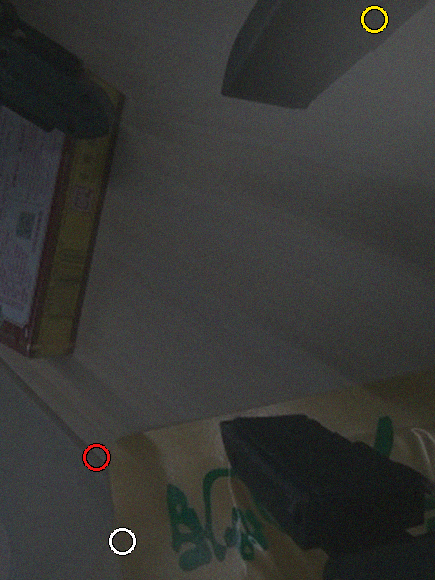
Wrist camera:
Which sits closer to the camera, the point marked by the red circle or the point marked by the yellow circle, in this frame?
The point marked by the yellow circle

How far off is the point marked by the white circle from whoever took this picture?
5.8 in

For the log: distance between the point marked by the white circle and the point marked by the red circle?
1.4 in

